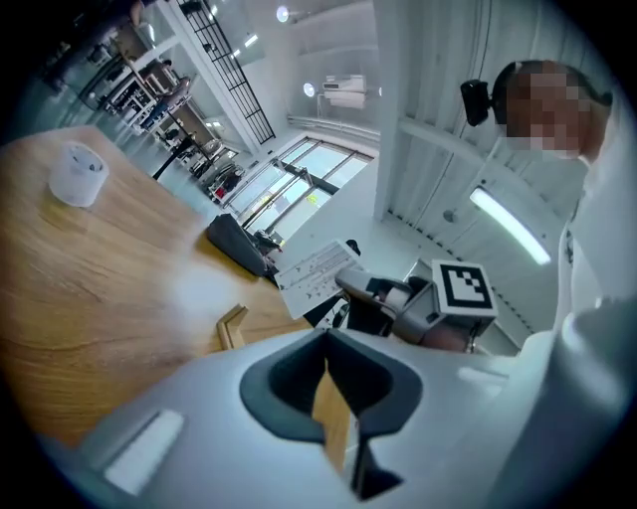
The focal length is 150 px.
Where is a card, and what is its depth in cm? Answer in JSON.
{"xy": [314, 278], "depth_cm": 24.0}
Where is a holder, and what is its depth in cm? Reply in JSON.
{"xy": [232, 325], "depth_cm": 24.9}
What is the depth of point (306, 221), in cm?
323.4
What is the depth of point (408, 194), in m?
2.178
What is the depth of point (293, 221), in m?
3.645
